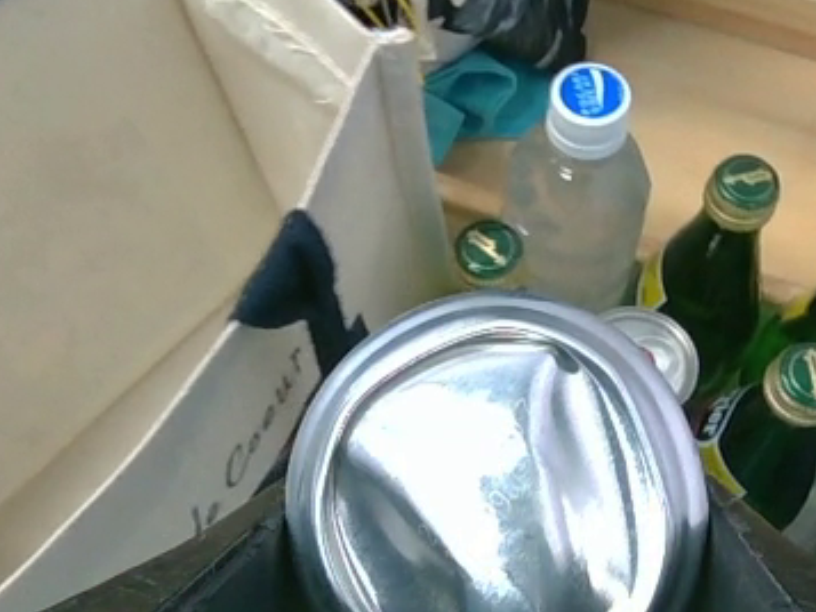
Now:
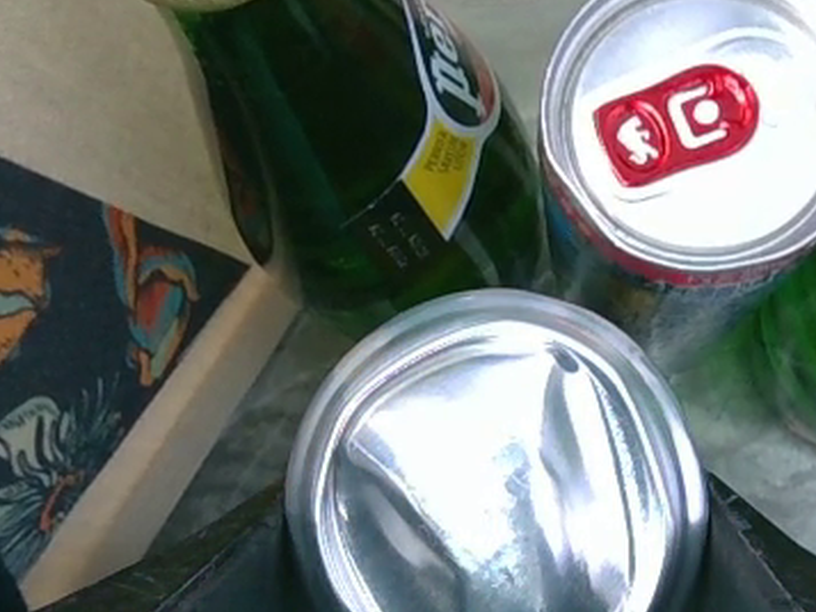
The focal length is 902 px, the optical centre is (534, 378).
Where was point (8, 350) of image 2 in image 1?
hidden
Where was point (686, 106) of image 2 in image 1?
hidden
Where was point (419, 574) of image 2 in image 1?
moved
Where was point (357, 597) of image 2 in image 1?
moved
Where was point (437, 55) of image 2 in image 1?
hidden
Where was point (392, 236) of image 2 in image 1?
hidden
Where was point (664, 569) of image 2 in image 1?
moved
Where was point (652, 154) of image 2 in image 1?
hidden
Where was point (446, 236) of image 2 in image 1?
hidden
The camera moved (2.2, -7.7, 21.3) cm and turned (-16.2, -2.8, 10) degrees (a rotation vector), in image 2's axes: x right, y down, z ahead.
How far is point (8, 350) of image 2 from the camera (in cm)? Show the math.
In image 1: hidden, so can't triangulate
Depth ≈ 15.3 cm
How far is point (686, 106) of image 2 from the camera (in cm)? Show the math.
In image 1: hidden, so can't triangulate
Depth ≈ 13.9 cm
